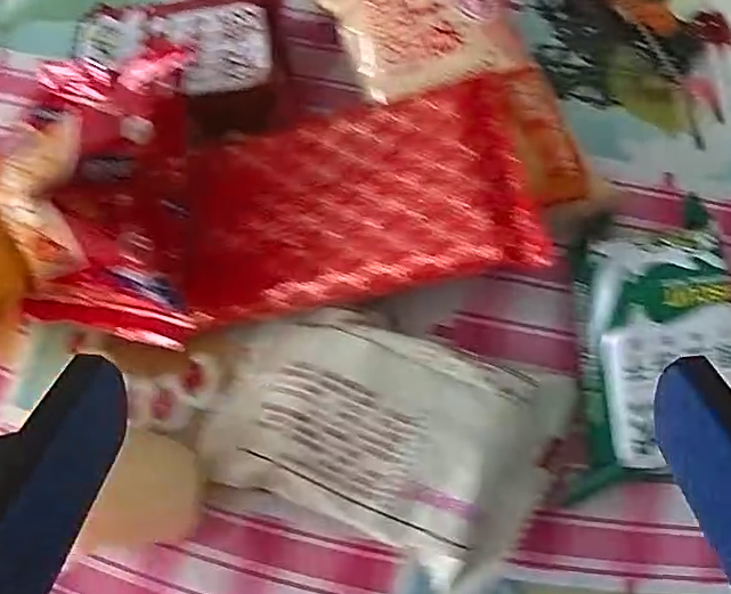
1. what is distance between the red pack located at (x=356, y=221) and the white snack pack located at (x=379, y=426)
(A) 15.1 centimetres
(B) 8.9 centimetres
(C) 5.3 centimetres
(C) 5.3 centimetres
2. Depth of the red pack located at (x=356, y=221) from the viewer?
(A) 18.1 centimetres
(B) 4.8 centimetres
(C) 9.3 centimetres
(A) 18.1 centimetres
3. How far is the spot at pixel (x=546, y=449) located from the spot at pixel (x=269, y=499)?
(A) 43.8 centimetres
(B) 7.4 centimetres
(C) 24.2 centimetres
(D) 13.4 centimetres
(B) 7.4 centimetres
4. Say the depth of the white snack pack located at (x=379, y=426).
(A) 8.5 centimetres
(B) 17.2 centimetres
(B) 17.2 centimetres
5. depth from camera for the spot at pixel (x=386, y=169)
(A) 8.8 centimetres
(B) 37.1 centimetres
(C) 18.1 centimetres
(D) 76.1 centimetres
(C) 18.1 centimetres
